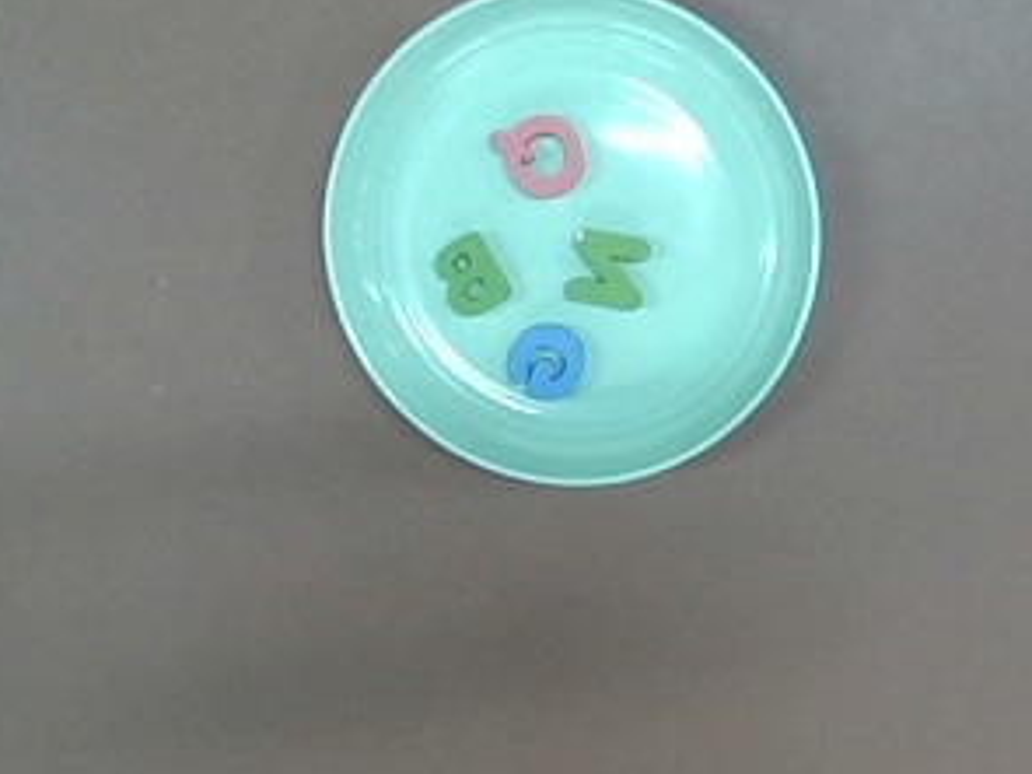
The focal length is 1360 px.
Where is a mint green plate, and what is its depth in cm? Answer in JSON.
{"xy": [725, 187], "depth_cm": 55.3}
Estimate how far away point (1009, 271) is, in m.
0.564
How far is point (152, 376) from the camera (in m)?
0.579
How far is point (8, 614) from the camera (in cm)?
60.4
